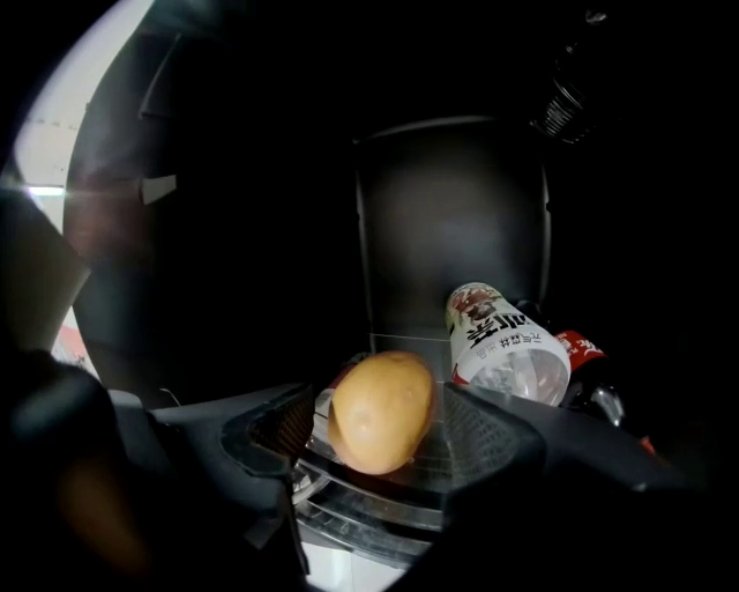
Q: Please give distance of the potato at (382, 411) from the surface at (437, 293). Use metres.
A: 0.212
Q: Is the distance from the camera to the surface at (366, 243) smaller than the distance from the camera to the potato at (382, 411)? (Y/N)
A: N.
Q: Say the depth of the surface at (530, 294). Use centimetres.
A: 19.8
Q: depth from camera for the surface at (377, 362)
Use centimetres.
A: 9.9
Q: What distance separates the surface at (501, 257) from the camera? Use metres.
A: 0.207
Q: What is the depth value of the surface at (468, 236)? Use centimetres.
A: 22.1
